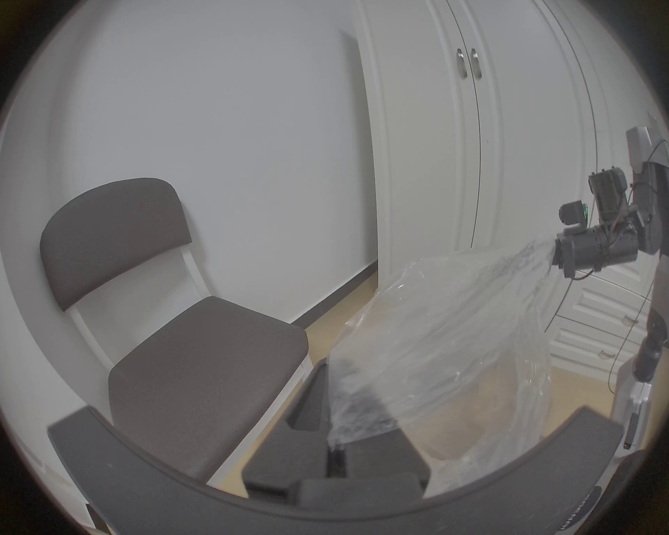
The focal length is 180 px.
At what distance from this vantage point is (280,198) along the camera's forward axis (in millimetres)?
633

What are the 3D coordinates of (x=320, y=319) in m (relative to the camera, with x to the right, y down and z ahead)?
(-0.077, 0.277, 0.953)

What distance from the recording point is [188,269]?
1.348 ft

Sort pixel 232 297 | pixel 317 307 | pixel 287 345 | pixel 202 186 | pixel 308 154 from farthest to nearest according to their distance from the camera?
pixel 317 307 > pixel 308 154 > pixel 232 297 > pixel 202 186 > pixel 287 345

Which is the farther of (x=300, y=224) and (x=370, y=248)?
(x=370, y=248)

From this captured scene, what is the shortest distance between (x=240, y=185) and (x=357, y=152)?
65.3cm

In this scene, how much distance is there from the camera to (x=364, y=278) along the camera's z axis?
3.980 feet

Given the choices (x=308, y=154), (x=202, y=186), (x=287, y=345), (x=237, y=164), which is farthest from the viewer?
(x=308, y=154)

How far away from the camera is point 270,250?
26.00 inches

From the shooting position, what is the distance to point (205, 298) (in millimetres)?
439

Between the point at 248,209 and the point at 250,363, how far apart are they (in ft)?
1.613

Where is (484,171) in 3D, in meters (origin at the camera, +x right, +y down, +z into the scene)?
(0.462, -0.298, 0.411)

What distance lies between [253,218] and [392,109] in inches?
25.11

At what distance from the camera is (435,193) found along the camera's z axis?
1.823 feet

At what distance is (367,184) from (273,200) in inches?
24.00

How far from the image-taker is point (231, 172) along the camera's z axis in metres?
0.475

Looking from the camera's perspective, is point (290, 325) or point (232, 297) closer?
point (290, 325)

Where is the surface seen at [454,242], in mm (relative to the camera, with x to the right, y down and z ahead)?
(436, -93, 580)

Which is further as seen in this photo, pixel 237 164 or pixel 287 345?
pixel 237 164

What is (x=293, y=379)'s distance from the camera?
0.963 feet

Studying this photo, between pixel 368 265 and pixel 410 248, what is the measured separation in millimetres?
505

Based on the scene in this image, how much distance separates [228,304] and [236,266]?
0.204 metres

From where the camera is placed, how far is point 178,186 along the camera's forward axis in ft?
1.228
